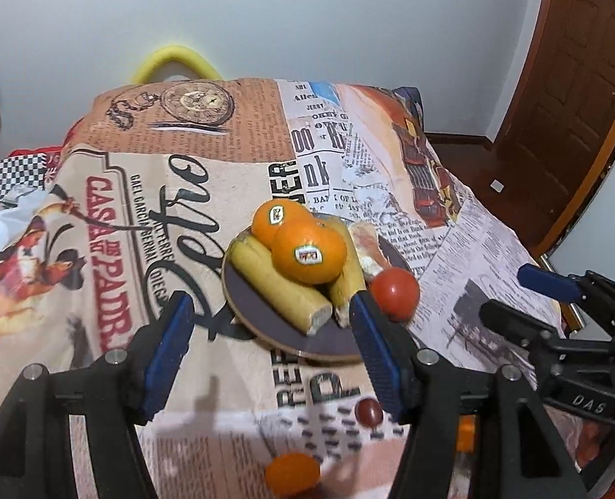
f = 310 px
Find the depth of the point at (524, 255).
Around 40.4 cm.
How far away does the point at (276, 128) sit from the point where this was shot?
Around 47.6 cm.
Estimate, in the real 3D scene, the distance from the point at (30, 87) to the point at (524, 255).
Around 167.8 cm.
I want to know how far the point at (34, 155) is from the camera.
Around 49.5 cm.
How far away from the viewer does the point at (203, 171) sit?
Around 38.6 cm.
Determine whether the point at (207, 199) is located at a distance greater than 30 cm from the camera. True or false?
True.
